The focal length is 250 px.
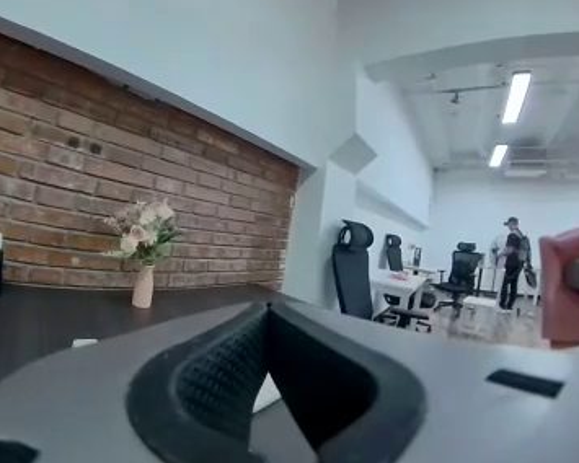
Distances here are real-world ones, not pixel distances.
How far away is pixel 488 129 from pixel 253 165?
459.5 cm

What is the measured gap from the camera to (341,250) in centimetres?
132.0

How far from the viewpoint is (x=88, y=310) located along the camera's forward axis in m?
0.531

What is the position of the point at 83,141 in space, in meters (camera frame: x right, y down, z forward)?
(-0.628, -0.251, 0.563)

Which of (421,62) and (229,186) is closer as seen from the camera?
(229,186)

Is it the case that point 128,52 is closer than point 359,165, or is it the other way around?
point 128,52

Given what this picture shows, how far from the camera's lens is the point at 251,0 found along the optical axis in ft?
2.609

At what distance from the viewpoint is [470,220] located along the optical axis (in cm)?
478.4

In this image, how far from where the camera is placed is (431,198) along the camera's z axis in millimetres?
5259

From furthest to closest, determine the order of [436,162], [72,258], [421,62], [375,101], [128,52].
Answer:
1. [436,162]
2. [375,101]
3. [421,62]
4. [72,258]
5. [128,52]

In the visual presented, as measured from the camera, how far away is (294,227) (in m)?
1.441

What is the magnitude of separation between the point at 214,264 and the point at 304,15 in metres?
1.478

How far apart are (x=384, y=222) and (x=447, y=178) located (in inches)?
134.12

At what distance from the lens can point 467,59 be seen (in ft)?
3.508

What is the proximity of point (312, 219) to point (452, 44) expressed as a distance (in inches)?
50.85

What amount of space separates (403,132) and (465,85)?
1055 millimetres

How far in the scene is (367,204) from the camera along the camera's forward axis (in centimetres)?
244.1

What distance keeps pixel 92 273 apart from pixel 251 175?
2.608ft

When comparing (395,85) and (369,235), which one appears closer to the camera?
(369,235)

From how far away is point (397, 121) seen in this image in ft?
9.010

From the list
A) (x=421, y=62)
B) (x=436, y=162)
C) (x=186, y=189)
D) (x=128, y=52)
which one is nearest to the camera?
(x=128, y=52)

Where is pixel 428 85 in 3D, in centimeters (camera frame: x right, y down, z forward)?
(188.8, -182.3, 266.6)

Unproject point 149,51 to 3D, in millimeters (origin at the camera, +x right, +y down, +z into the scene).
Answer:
(-424, -534, 539)
